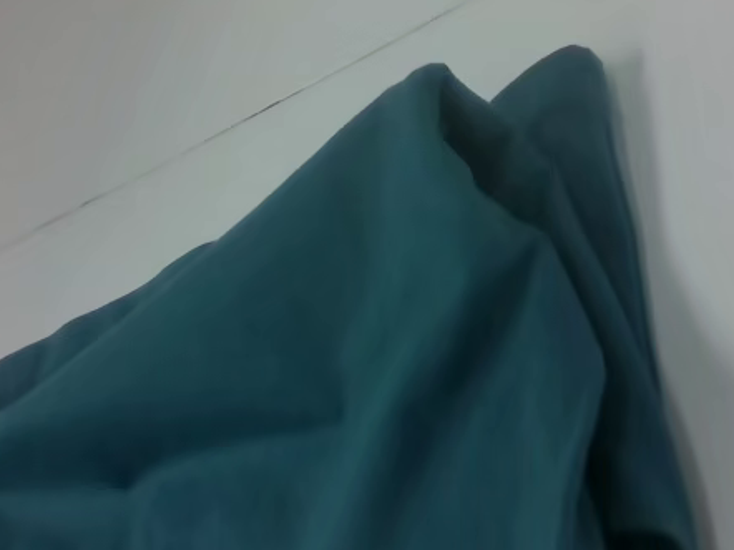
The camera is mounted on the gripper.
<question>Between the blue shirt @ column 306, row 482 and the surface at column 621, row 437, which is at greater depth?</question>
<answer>It would be the blue shirt @ column 306, row 482.</answer>
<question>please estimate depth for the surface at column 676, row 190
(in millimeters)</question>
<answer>Maybe 277 mm.</answer>
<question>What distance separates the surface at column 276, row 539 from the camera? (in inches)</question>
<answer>About 11.3 in.</answer>
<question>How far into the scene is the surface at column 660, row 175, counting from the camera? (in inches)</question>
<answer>That's 11.2 in.</answer>
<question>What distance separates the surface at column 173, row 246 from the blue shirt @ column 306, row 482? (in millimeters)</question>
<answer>Around 157 mm.</answer>
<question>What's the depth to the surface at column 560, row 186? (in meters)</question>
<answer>Maybe 0.285 m.</answer>
